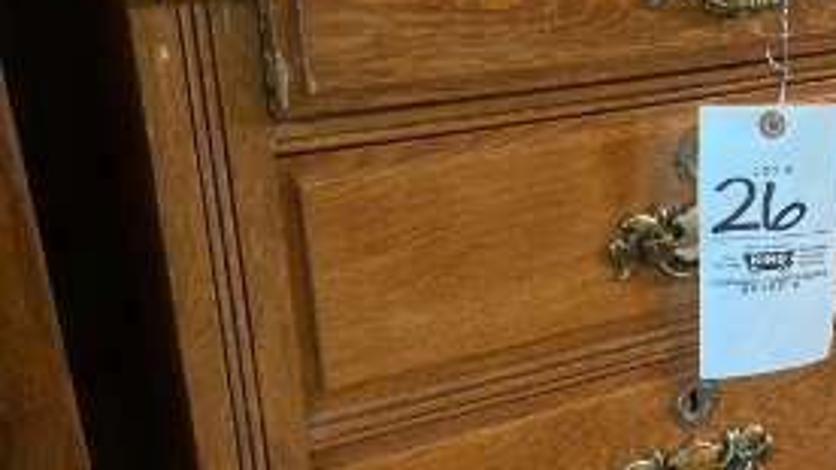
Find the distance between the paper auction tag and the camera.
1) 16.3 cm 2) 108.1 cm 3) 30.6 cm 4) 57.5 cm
2)
